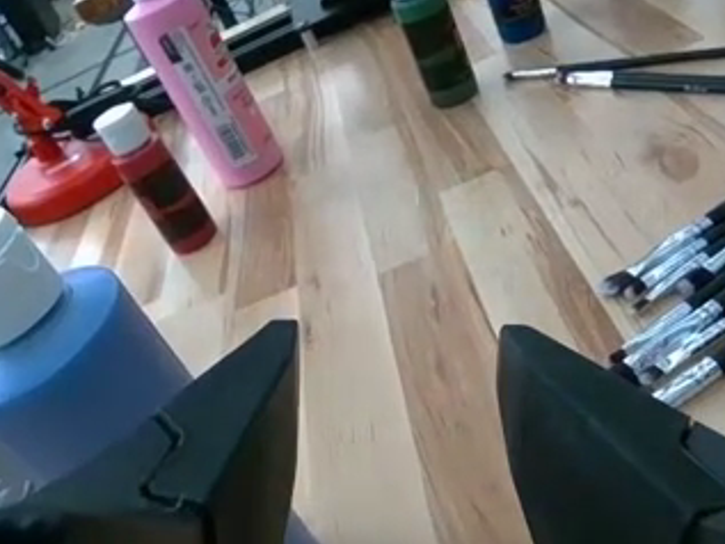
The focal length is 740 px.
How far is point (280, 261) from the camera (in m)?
0.430
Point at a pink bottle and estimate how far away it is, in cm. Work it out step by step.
Location: (168, 19)
Edge pixels: (164, 86), (228, 50)
Span in the image = √((228 − 164)² + (86 − 50)²) = 73 px
True span ≈ 4.8 cm
Depth = focal length × true span ÷ span in the image = 740 × 4.8 ÷ 73 = 48.7 cm
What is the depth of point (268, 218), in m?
0.478
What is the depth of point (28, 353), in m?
0.171
